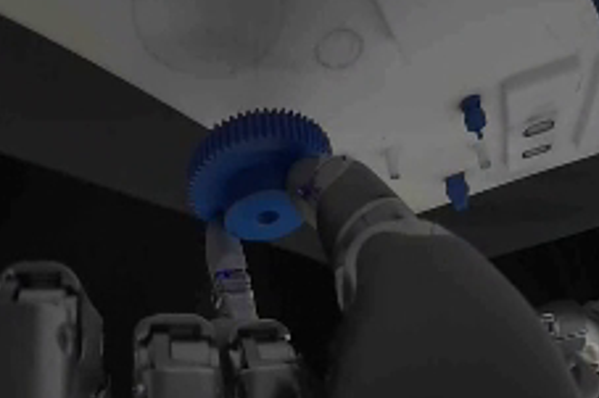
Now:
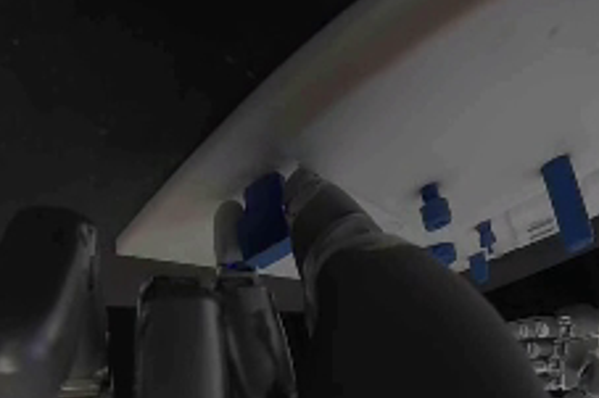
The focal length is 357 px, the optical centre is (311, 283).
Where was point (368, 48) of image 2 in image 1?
moved
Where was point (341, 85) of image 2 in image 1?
moved
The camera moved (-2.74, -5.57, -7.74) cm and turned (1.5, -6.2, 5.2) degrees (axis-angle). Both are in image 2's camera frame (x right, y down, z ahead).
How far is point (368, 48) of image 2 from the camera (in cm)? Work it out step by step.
Match in image 1: it moved, so can't triangulate
Depth ≈ 9.2 cm
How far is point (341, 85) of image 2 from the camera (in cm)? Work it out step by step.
Match in image 1: it moved, so can't triangulate
Depth ≈ 9.7 cm
